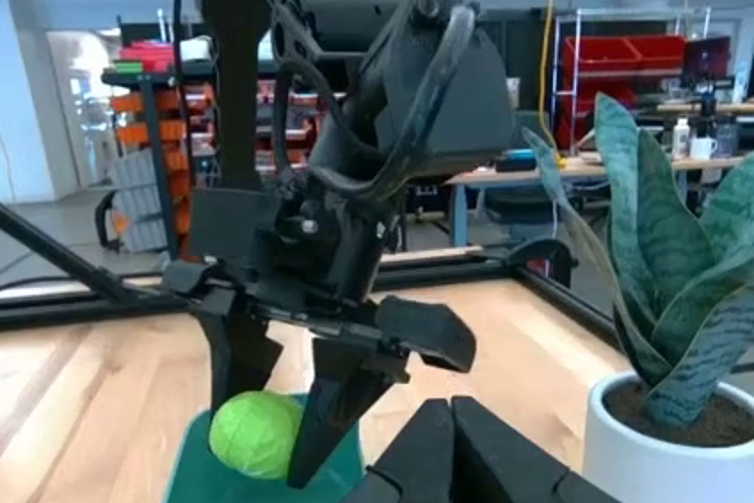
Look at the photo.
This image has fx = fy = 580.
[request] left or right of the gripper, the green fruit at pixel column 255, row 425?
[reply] From what I can see, left.
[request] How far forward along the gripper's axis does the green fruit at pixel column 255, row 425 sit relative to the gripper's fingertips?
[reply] 5.8 inches from the fingertips.
